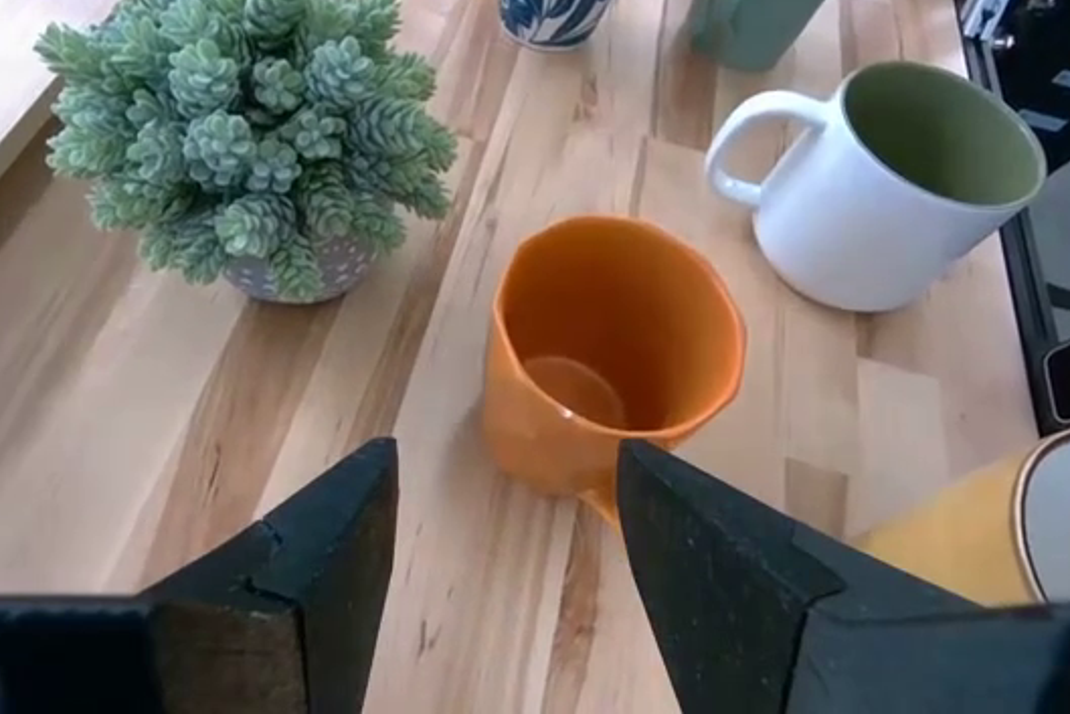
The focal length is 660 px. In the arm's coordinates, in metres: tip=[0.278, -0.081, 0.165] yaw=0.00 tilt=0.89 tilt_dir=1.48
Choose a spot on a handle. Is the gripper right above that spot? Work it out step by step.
Handle: pixel (779, 104)
Where the gripper would land: (434, 629)
Offset right in the image ≈ 0.154 m
Offset up in the image ≈ 0.222 m
Image right, in the arm's axes = (cos(yaw), sin(yaw)) = (cos(0.00), sin(0.00)) = (1.000, 0.000)
Image up, in the arm's axes = (-sin(yaw), cos(yaw)) = (0.000, 1.000)
Move = offset right × image right + offset up × image up = 0.154 × (1.000, 0.000) + 0.222 × (0.000, 1.000) = (0.154, 0.222) m
Goal = tip + move = (0.278, -0.081) + (0.154, 0.222) = (0.432, 0.141) m
Length of the move = √(0.154² + 0.222²) = 0.270 m
Lined up (within 0.02 m)? 0.270 ≥ 0.02, so no
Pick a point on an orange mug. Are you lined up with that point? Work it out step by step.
Orange mug: pixel (617, 336)
Where the gripper would land: (434, 629)
Offset right in the image ≈ 0.076 m
Offset up in the image ≈ 0.116 m
Image right, in the arm's axes = (cos(yaw), sin(yaw)) = (cos(0.00), sin(0.00)) = (1.000, 0.000)
Image up, in the arm's axes = (-sin(yaw), cos(yaw)) = (0.000, 1.000)
Move = offset right × image right + offset up × image up = 0.076 × (1.000, 0.000) + 0.116 × (0.000, 1.000) = (0.076, 0.116) m
Goal = tip + move = (0.278, -0.081) + (0.076, 0.116) = (0.354, 0.035) m
Length of the move = √(0.076² + 0.116²) = 0.139 m
Lined up (within 0.02 m)? 0.139 ≥ 0.02, so no
